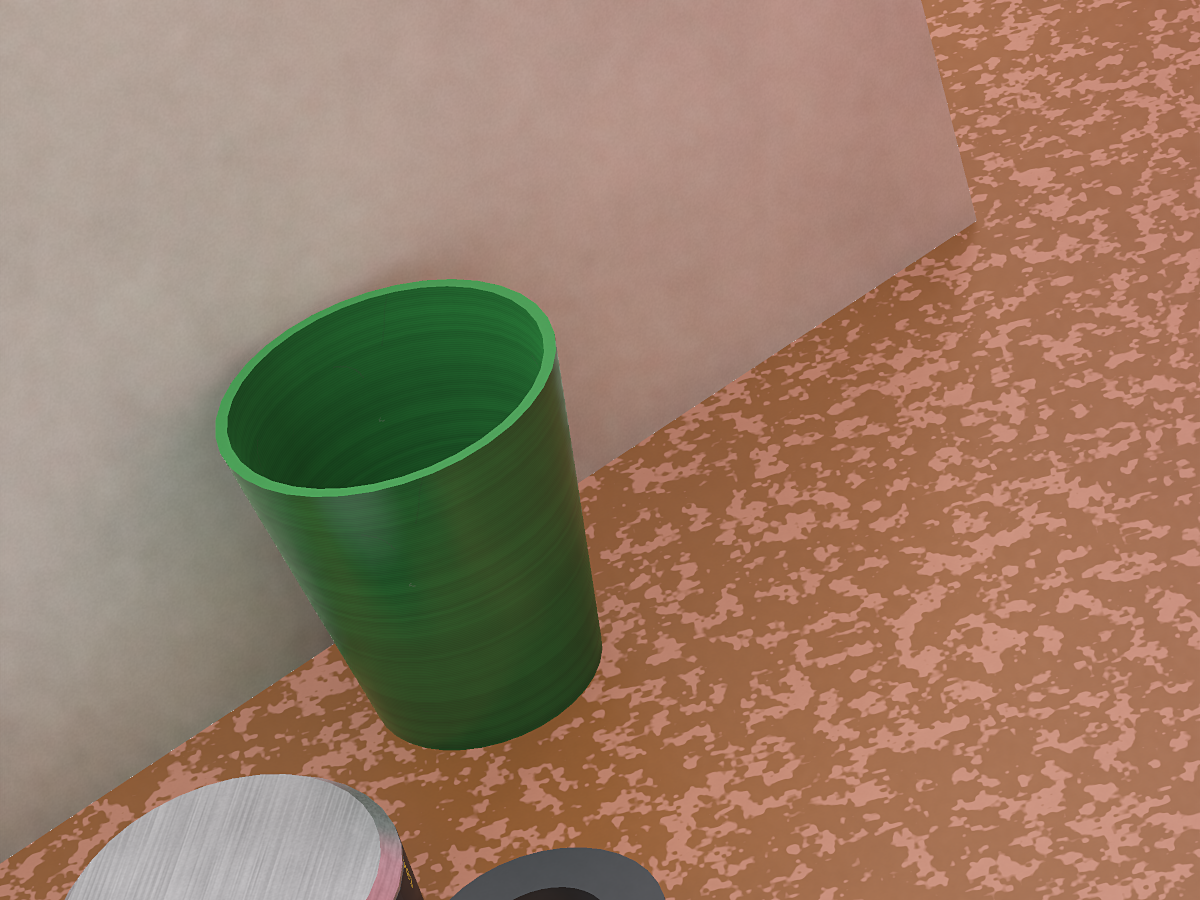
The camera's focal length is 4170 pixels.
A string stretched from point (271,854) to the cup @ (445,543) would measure 3.3 inches.
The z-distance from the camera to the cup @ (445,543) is 38.9 inches.
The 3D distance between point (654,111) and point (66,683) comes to 8.3 inches.
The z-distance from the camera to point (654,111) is 42.7 inches.
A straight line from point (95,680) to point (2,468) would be 2.7 inches long.
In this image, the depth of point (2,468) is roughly 39.6 inches.
